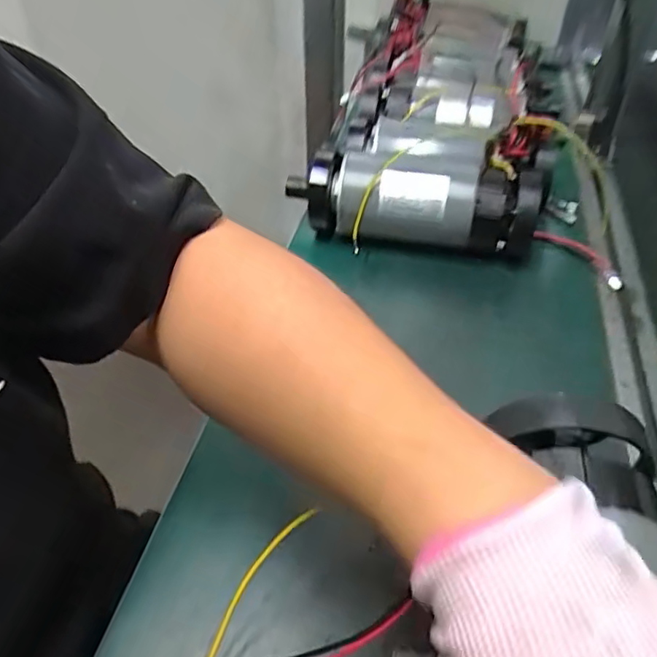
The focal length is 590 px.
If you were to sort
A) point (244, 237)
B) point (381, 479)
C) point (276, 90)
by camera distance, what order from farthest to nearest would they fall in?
point (276, 90) > point (244, 237) > point (381, 479)

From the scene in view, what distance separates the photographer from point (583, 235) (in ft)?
2.022

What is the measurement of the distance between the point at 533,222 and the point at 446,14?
482 millimetres

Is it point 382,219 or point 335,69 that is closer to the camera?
point 382,219

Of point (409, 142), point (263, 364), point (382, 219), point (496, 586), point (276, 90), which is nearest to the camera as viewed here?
point (496, 586)

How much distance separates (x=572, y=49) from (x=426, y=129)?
2.253 ft

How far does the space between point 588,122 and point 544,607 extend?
74.5cm

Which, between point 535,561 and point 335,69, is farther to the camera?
point 335,69

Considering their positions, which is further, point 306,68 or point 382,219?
point 306,68

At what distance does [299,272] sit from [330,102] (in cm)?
94.9

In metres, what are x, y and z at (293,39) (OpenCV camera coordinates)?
(-0.063, -0.536, 1.129)

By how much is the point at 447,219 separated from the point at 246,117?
864 millimetres

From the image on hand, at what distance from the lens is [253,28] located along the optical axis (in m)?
1.180

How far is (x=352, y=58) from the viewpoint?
3.917 feet

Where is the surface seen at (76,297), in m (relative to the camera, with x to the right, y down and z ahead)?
(-0.112, -0.014, 0.270)

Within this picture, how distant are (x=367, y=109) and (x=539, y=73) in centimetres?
46.9

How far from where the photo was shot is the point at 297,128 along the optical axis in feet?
4.066

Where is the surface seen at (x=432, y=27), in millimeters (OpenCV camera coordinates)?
(169, -485, 966)

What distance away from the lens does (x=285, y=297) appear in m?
0.263

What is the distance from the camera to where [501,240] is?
0.580 metres

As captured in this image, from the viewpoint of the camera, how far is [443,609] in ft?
0.476

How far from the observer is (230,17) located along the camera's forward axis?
1196 millimetres

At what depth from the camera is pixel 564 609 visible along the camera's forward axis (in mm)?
133
